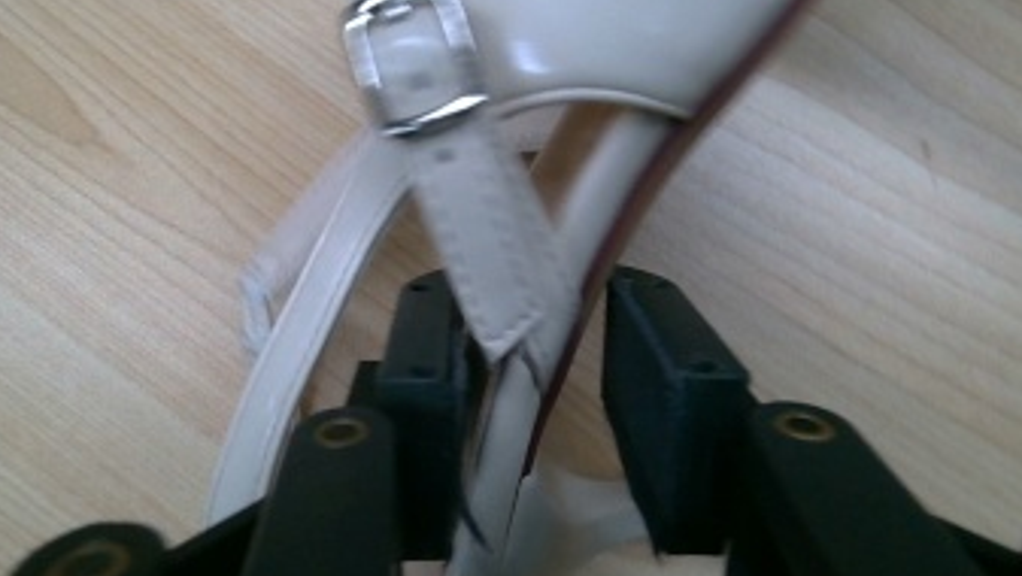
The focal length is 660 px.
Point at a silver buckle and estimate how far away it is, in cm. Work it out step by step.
Location: (386, 7)
Endpoints: (353, 75), (472, 39)
Size in pixels = sqrt((472 - 353)^2 + (75 - 39)^2) = 124 px
Actual size: about 1.5 cm
Distance from the camera = focal length * actual size / size in pixels = 660 * 1.5 / 124 = 8.0 cm
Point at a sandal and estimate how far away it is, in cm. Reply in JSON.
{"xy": [632, 7], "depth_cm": 8.4}
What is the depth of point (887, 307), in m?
0.141
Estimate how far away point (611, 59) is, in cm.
8.3
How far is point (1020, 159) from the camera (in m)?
0.142
